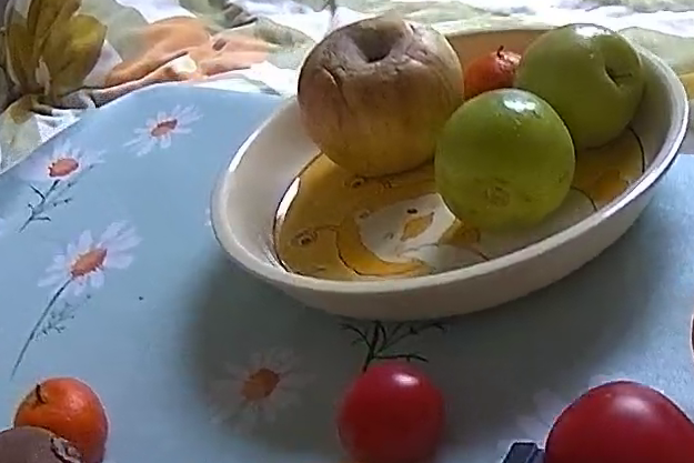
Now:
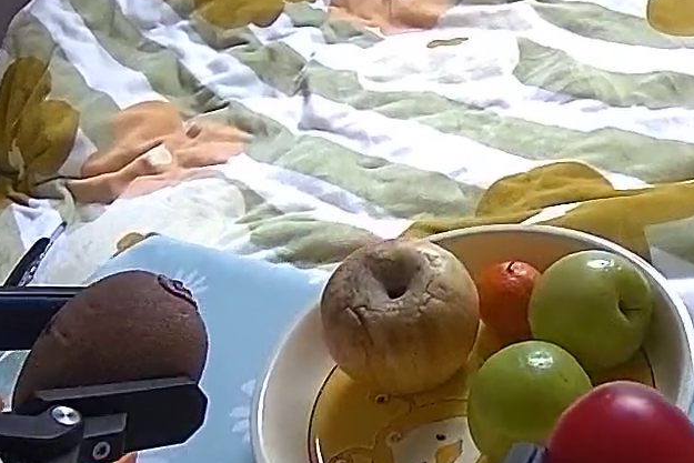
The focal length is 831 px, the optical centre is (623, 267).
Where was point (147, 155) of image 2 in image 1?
[171, 64]
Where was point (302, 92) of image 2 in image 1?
[330, 7]
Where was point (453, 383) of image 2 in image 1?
[431, 163]
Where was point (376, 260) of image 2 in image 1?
[359, 30]
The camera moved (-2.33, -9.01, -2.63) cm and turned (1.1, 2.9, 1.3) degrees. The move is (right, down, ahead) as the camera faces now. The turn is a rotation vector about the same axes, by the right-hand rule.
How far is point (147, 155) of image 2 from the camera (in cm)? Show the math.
In image 1: (171, 64)
Lens distortion: too large to triangulate
Depth by eye: about 97.8 cm
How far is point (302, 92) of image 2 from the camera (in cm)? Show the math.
In image 1: (330, 7)
Lens distortion: too large to triangulate
Depth by eye: about 109.2 cm
